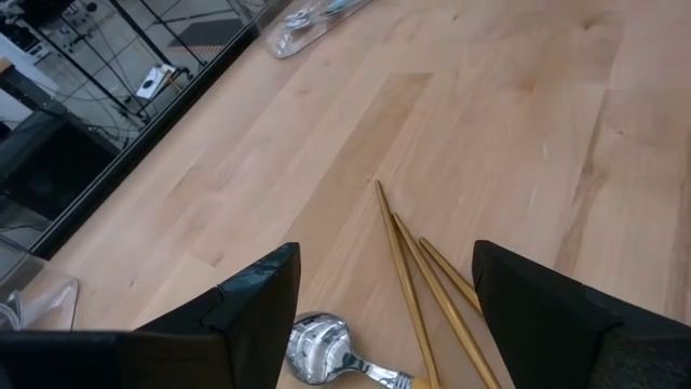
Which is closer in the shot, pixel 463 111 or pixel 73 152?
pixel 463 111

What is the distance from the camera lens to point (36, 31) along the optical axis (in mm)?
2437

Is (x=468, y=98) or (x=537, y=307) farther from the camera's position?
(x=468, y=98)

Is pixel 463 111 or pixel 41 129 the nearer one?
pixel 463 111

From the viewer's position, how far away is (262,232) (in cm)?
29.6

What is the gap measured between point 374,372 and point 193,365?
15.8 centimetres

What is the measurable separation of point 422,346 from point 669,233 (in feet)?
0.458

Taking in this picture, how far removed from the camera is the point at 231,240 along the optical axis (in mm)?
305

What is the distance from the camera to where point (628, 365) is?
0.168 feet

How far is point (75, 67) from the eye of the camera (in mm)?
2931

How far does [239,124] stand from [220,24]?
3916 millimetres

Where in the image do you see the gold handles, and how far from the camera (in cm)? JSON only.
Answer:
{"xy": [436, 285], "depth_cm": 20.5}

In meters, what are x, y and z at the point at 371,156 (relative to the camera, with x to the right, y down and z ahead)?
(0.020, -0.036, 0.300)

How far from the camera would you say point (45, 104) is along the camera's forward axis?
2.267 meters

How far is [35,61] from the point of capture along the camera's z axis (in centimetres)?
275.8

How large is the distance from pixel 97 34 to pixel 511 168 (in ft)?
12.511

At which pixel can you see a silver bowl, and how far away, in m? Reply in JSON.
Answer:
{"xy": [319, 348], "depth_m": 0.201}

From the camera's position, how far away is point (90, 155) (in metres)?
2.172

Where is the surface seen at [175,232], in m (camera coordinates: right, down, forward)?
(-0.171, 0.035, 0.344)
